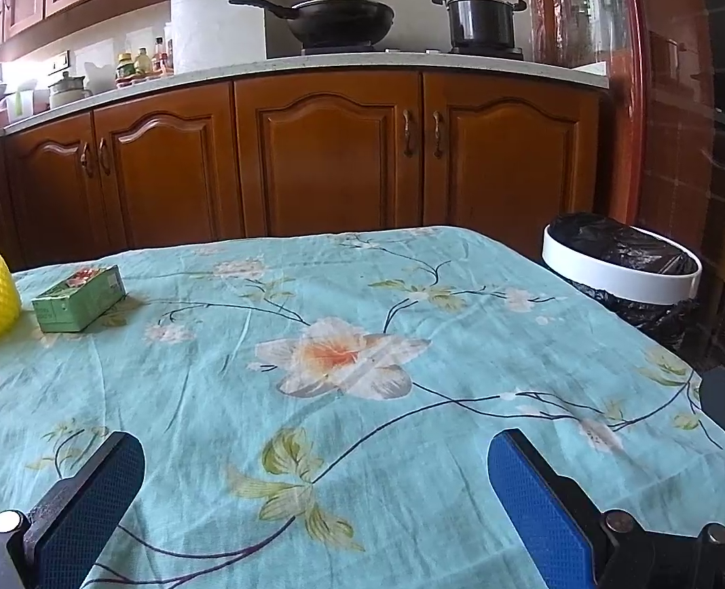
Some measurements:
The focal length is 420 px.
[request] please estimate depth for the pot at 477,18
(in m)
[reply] 0.991 m.
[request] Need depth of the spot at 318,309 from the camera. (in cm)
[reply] 33.3 cm.
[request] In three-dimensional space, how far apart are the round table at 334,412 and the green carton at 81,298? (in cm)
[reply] 24.1 cm.
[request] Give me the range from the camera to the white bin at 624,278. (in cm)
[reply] 34.5 cm.
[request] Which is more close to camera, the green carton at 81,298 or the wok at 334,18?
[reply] The green carton.
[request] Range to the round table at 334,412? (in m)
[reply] 0.215 m.
